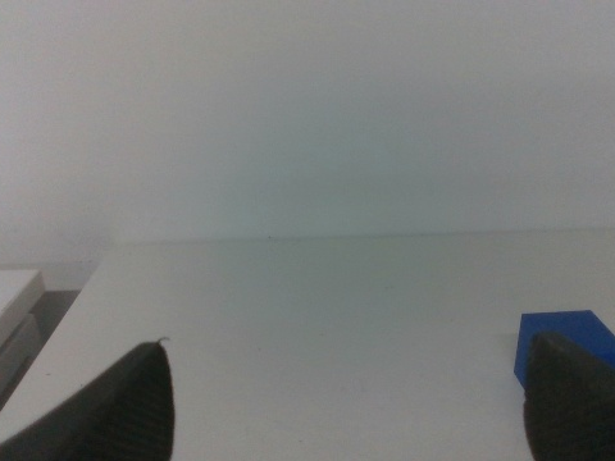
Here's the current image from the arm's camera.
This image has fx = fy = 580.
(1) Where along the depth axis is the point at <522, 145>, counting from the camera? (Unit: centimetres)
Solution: That's 60.8 cm.
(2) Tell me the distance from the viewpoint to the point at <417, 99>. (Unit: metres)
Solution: The depth is 0.589 m.
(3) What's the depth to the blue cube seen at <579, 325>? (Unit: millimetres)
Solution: Estimated at 385 mm.
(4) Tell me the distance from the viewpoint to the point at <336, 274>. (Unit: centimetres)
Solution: Close to 57.1 cm.
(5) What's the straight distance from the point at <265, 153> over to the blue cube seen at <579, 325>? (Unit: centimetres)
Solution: Somewhere around 35.5 cm.
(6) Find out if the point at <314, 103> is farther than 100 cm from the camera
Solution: Nope.
